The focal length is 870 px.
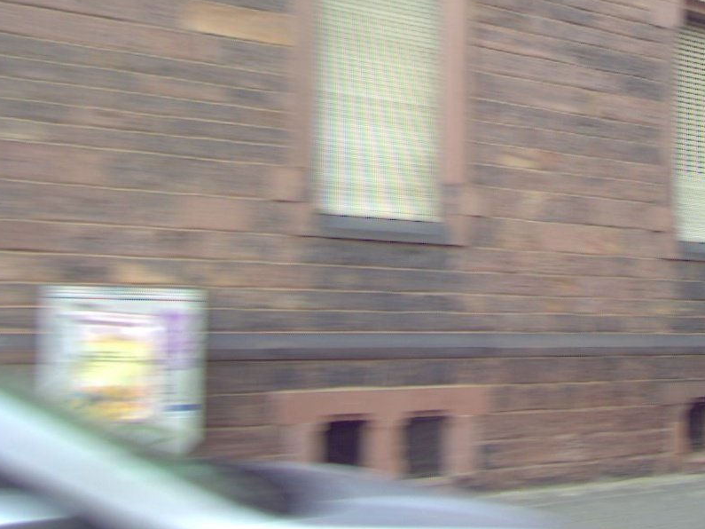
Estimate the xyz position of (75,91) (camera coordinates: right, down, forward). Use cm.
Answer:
(-160, -98, 563)

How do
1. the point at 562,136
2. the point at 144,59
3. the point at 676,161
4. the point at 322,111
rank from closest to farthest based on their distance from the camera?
the point at 144,59, the point at 322,111, the point at 562,136, the point at 676,161

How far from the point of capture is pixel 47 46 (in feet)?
18.3

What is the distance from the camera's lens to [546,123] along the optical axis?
22.2 ft

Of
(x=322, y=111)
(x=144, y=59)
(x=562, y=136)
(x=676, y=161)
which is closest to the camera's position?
(x=144, y=59)

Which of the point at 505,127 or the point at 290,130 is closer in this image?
the point at 290,130

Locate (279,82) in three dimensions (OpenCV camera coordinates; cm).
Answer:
(-45, -116, 607)

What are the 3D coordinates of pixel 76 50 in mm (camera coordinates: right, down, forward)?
(-1597, -1214, 5637)

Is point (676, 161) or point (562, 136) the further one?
point (676, 161)

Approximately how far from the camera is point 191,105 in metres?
5.87

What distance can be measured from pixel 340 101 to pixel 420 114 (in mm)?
648

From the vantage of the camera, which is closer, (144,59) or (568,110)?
(144,59)

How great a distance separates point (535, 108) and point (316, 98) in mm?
1740

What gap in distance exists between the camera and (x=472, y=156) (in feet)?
21.6

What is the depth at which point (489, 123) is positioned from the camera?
666cm

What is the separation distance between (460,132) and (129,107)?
2284mm

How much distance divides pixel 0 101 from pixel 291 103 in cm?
170

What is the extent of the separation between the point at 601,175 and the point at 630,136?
1.47 feet

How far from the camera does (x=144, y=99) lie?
5.79m

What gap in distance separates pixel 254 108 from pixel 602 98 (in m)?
2.88

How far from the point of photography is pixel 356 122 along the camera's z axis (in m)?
6.46

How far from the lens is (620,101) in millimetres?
7078

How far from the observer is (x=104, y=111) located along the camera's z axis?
5.69 meters
